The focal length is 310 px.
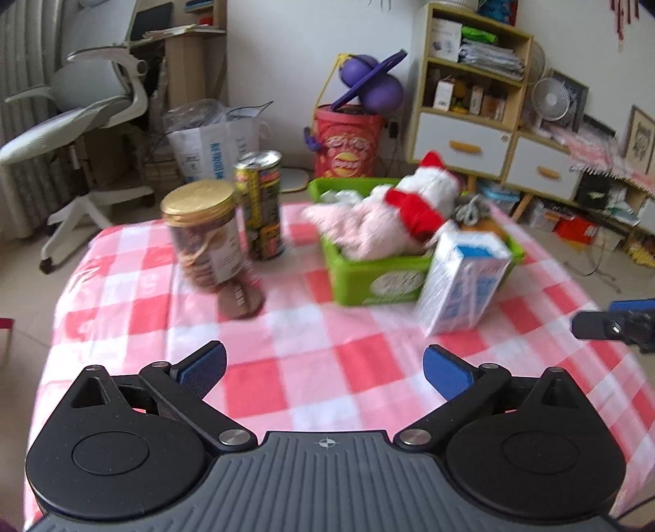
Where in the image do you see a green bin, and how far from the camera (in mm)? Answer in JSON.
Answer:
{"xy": [370, 282], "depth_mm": 312}

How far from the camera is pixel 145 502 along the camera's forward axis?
3.5 cm

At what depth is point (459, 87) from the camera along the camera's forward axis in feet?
3.040

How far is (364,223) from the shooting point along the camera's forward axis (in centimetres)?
29.2

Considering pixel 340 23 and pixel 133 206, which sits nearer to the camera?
pixel 340 23

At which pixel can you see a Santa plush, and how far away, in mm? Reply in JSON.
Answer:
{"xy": [425, 196], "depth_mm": 337}

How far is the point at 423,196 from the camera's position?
340 millimetres

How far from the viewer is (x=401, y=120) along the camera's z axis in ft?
3.744

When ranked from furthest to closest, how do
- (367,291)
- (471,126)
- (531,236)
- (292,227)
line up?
(531,236)
(471,126)
(292,227)
(367,291)

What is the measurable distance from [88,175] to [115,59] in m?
0.784

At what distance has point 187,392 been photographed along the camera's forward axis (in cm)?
7.7

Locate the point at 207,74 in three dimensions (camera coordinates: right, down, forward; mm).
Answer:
(-565, -963, 1144)

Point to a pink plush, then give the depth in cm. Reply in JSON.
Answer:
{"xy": [360, 225], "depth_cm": 29.1}

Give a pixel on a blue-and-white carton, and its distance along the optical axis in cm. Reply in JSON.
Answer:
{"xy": [462, 282], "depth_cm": 26.0}

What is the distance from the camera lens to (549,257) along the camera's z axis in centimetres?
44.4

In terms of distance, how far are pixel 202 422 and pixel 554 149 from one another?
1347 millimetres

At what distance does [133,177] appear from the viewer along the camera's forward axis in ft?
4.192

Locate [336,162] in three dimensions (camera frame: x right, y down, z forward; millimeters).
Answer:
(39, -434, 1108)

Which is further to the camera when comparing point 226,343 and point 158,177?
point 158,177

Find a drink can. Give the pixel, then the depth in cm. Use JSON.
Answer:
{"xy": [259, 204], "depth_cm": 33.9}

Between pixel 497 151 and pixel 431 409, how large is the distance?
1066 millimetres

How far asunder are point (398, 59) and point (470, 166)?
0.475 m

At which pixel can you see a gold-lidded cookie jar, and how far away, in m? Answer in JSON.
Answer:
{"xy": [203, 233], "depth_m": 0.293}
